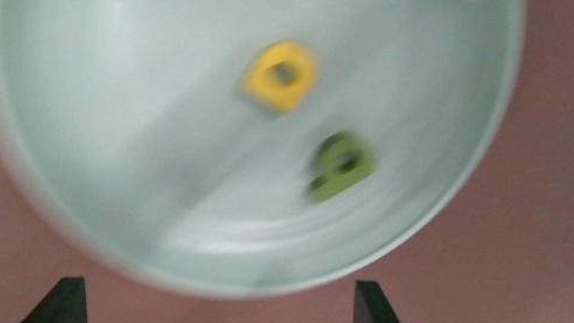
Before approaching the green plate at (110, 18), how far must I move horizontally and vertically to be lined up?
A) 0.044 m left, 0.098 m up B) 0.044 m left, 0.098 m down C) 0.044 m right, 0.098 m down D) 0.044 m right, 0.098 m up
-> A
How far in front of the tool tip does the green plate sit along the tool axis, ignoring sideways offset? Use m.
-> 0.021 m.
